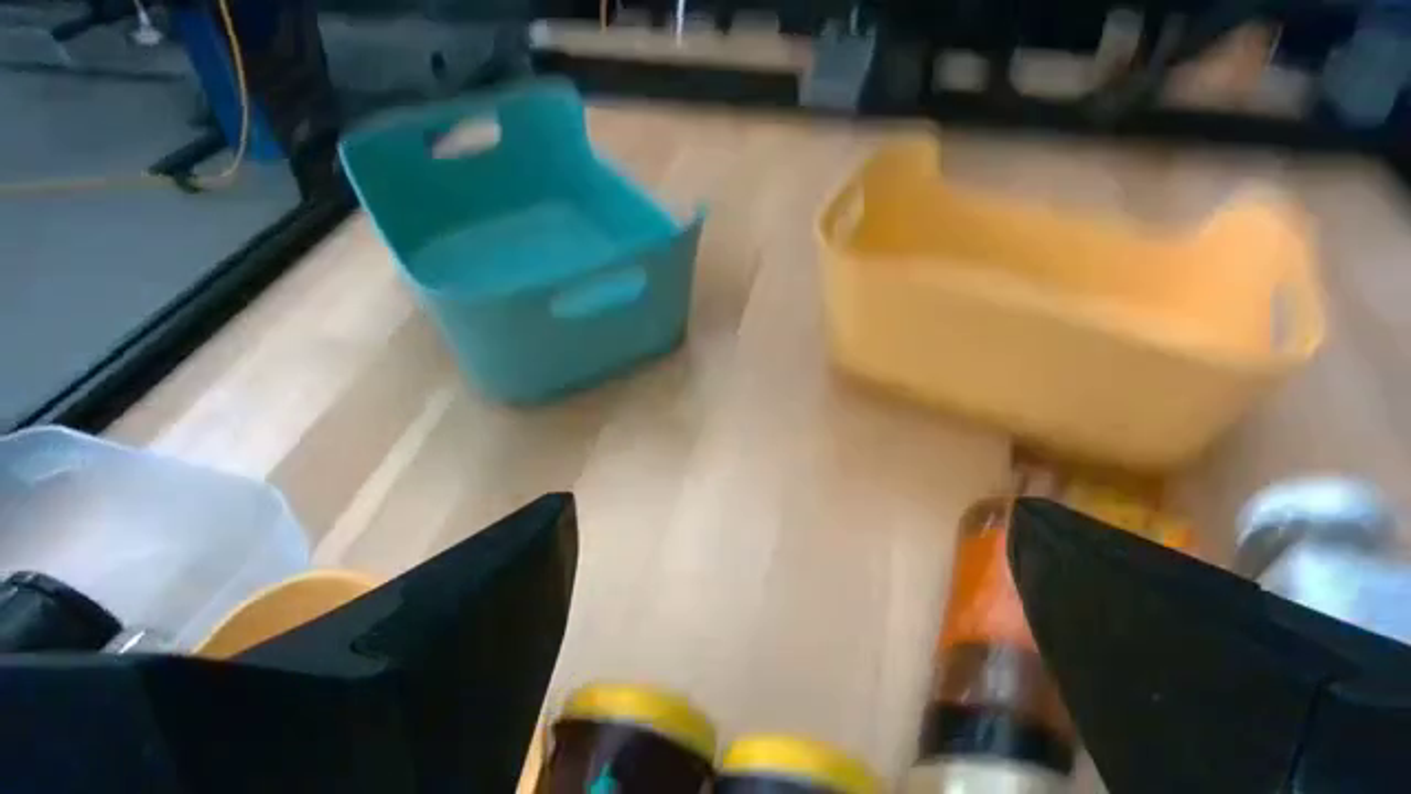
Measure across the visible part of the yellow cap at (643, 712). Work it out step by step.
True span ≈ 4.3 cm
Opposite edges: (573, 692), (713, 733)
Span in the image = sqrt((713 - 573)^2 + (733 - 692)^2) = 146 px
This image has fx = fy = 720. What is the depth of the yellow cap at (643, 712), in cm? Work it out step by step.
Distance from the camera = focal length * true span / span in the image = 720 * 4.3 / 146 = 21.2 cm
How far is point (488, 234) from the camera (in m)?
0.475
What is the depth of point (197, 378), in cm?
37.8
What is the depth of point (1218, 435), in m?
0.342
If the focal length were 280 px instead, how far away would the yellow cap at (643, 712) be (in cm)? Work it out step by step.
Distance from the camera = focal length * true span / span in the image = 280 * 4.3 / 146 = 8.2 cm
